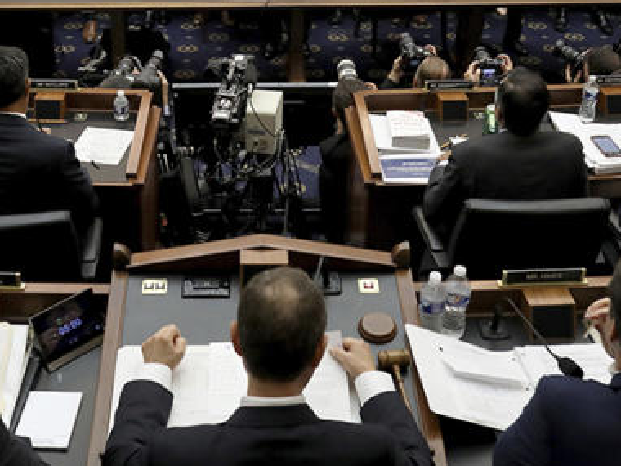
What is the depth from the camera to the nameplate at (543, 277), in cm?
286.5
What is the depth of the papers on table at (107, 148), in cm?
412.1
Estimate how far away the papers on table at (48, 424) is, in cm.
249.0
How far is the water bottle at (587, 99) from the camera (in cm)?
429.3
